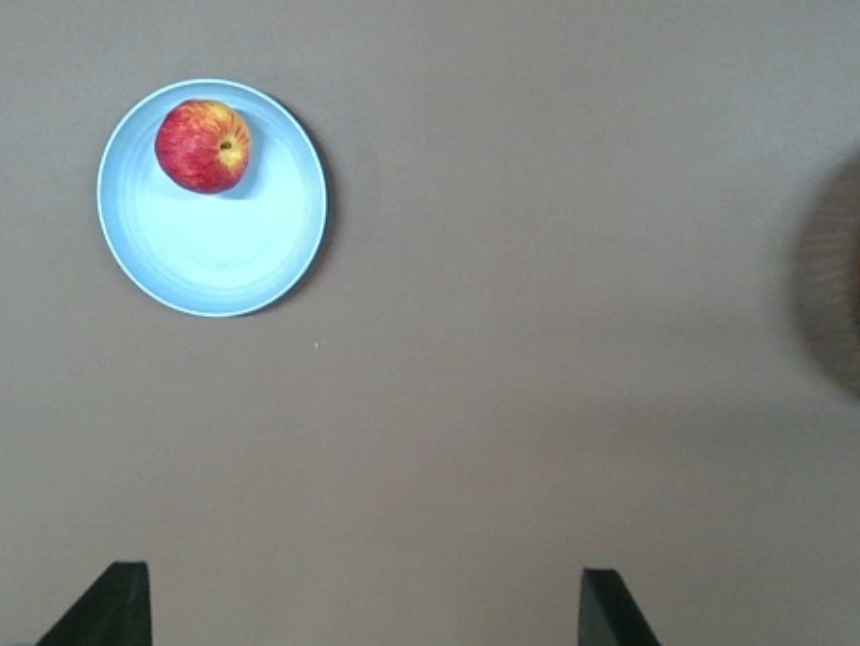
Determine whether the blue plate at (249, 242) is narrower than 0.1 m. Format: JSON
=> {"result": false}
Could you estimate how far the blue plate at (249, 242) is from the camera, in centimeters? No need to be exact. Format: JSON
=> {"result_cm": 64}
